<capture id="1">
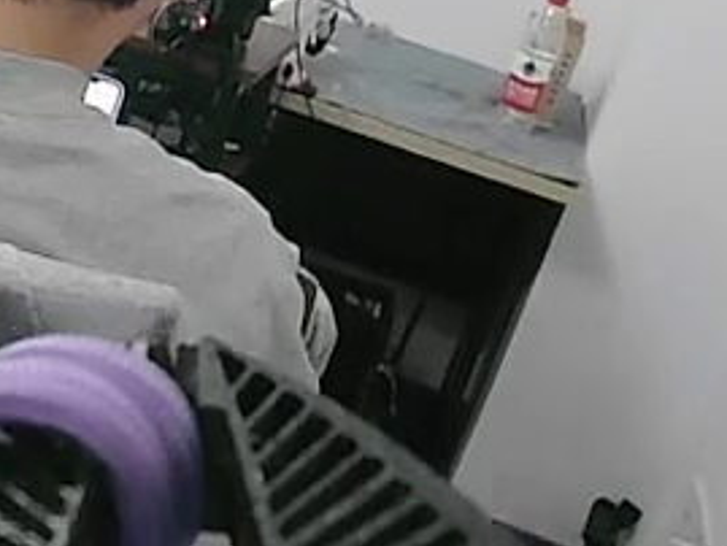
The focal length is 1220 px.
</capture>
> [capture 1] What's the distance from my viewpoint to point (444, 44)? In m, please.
Estimated at 2.06 m.
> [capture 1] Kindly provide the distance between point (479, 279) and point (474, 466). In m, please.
About 0.30 m apart.
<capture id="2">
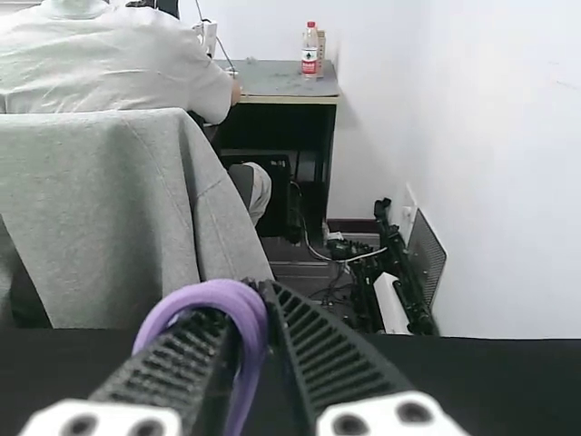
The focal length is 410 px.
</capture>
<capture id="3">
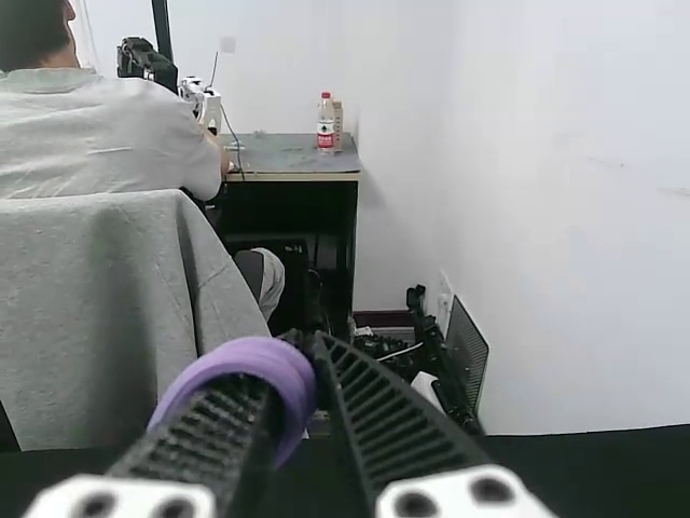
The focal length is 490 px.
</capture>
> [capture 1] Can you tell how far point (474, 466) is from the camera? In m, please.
Depth: 2.04 m.
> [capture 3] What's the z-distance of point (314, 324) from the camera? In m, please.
Roughly 1.97 m.
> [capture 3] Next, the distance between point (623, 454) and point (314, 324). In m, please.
approx 1.52 m
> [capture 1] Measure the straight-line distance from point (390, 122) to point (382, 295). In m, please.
Around 0.38 m.
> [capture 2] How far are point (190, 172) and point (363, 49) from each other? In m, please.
The distance is about 1.23 m.
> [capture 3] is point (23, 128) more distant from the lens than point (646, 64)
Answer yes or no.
Yes
